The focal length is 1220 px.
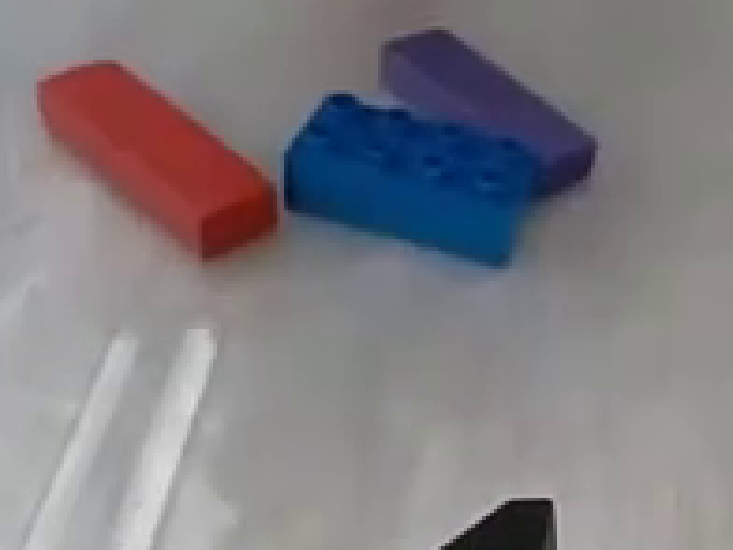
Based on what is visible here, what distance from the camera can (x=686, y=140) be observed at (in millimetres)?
395

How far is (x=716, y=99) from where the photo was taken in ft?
1.36

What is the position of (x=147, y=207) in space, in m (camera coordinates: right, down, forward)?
(-0.055, -0.017, 0.341)

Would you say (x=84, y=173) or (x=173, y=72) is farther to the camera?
(x=173, y=72)

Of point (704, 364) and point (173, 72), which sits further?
point (173, 72)

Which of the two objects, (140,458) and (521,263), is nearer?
(140,458)

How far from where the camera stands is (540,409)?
11.78 inches

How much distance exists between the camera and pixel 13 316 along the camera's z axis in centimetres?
31.7

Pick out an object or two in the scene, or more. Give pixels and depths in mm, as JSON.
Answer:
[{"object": "blue block", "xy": [405, 177], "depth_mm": 335}]

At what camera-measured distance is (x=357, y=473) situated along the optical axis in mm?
282

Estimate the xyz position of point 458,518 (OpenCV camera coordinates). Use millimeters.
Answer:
(21, 55, 273)

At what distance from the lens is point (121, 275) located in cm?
33.1

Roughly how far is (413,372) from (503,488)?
42 mm

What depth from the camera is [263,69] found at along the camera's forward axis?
16.12 inches

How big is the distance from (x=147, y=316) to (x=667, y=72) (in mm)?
210

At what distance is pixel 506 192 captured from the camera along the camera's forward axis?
0.33 metres

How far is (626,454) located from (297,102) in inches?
6.56

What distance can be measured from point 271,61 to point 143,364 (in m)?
0.14
